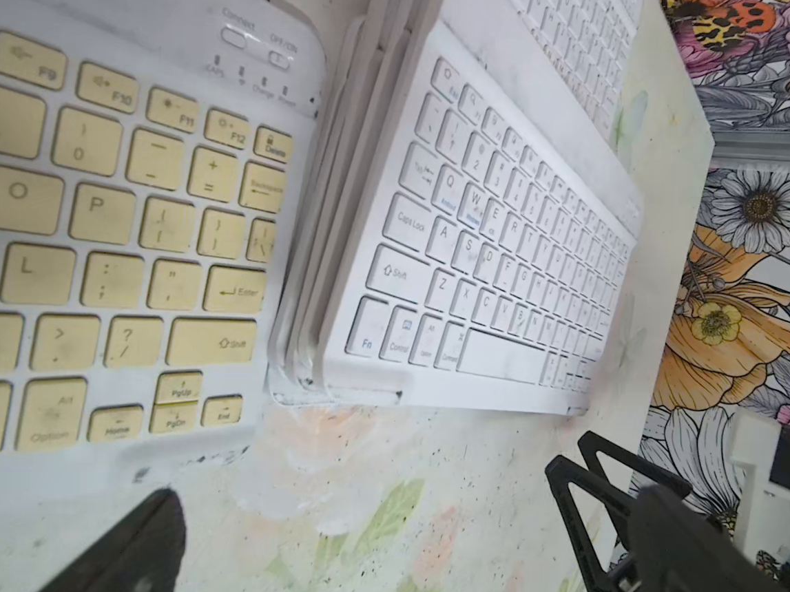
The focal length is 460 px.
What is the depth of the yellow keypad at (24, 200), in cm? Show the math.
Actual span ≈ 1.4 cm
Edge pixels: (18, 230), (30, 172)
Span in pixels = √((30 - 18)² + (230 - 172)²) = 59 px
Depth = focal length × actual span / span in pixels = 460 × 1.4 / 59 = 10.9 cm
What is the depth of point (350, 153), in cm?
17.0
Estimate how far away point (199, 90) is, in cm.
14.2
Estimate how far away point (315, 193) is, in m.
0.173
